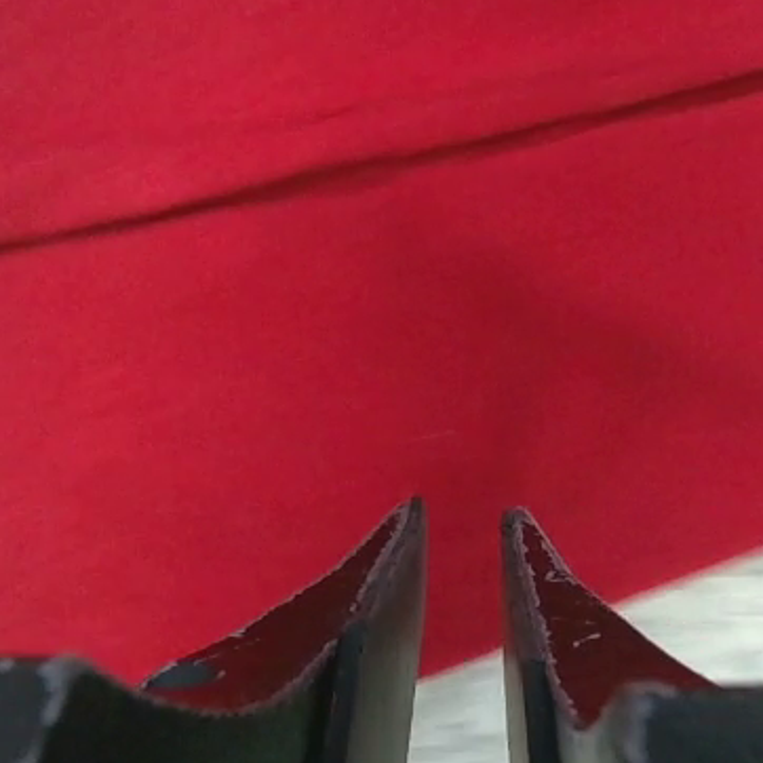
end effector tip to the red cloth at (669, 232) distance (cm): 9.9
